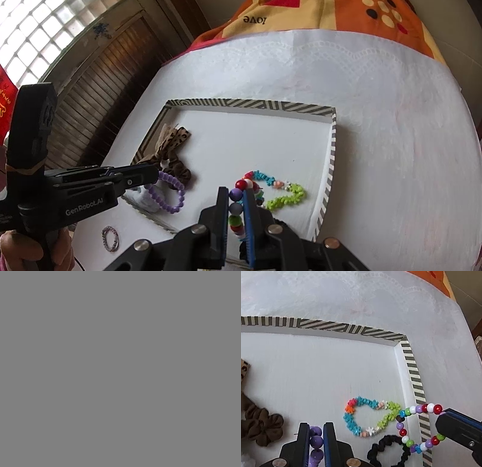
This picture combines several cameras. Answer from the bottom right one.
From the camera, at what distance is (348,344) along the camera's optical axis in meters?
0.291

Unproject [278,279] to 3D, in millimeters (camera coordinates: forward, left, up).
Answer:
(257, 132, 158)

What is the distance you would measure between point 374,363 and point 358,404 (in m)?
0.080

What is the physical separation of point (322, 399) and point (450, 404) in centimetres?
27.2

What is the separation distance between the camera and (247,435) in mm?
160

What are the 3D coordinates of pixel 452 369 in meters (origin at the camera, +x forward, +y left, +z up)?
(0.397, -0.223, 0.001)

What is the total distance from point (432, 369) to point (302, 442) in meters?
0.330

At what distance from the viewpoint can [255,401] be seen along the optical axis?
19.4 centimetres

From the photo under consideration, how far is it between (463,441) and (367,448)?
0.141 metres

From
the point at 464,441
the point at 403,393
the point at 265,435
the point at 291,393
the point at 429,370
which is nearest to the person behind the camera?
the point at 464,441

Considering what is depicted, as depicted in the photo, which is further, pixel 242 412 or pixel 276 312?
pixel 276 312

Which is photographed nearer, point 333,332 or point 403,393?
point 333,332

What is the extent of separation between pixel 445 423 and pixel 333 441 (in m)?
0.101

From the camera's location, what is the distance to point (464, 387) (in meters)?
0.397

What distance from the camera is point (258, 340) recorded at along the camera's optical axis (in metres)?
0.230

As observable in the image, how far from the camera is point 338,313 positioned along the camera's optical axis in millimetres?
293

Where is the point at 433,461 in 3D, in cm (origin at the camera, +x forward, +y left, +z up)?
(27.1, -13.7, -15.6)

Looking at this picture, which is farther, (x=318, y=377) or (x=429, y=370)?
(x=429, y=370)

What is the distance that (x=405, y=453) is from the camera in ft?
0.770

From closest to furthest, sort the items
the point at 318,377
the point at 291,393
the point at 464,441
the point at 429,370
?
1. the point at 464,441
2. the point at 291,393
3. the point at 318,377
4. the point at 429,370

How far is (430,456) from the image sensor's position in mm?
227

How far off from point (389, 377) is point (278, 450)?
8.05 inches

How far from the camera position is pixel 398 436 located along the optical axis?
0.247 meters
